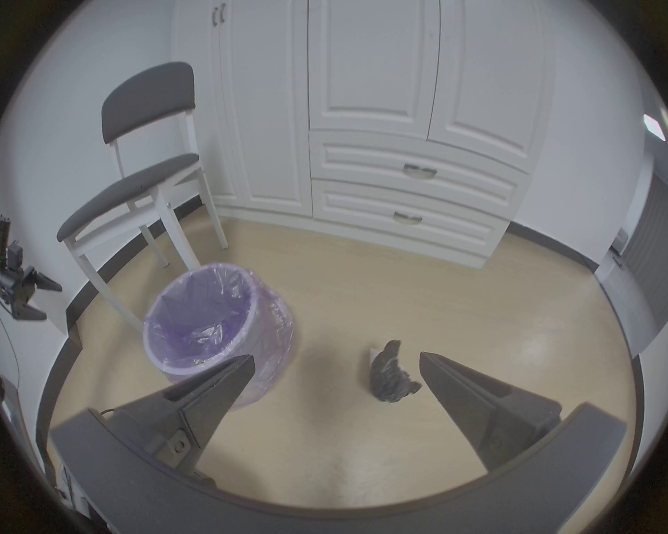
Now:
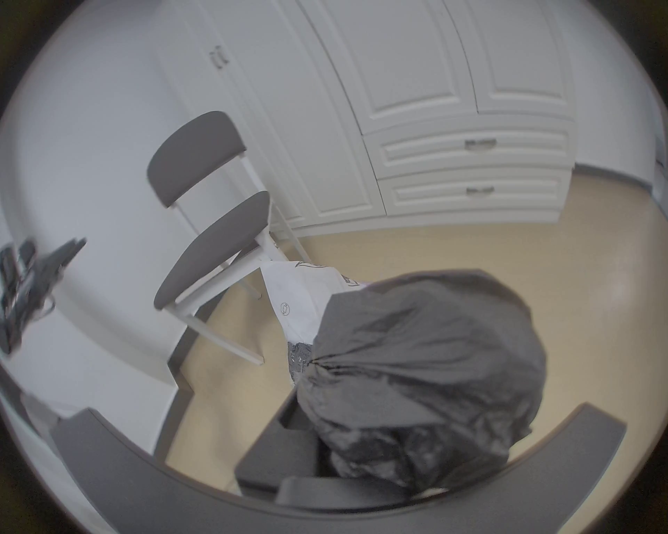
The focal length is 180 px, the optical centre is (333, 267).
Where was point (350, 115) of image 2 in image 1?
[304, 107]
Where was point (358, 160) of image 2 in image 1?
[299, 153]
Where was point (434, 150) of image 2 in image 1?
[372, 165]
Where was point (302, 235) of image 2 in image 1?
[231, 215]
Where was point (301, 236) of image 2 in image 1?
[229, 215]
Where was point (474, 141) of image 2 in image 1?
[415, 166]
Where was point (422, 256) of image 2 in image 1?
[332, 264]
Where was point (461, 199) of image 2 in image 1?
[388, 221]
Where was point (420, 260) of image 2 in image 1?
[328, 268]
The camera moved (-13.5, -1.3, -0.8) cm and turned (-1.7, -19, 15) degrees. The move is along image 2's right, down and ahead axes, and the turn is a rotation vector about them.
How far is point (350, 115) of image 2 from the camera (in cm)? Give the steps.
Same point in image 1: (304, 107)
Lens distortion: too large to triangulate
Depth ≈ 51.3 cm
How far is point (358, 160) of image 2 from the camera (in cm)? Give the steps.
Same point in image 1: (299, 153)
Lens distortion: too large to triangulate
Depth ≈ 63.8 cm
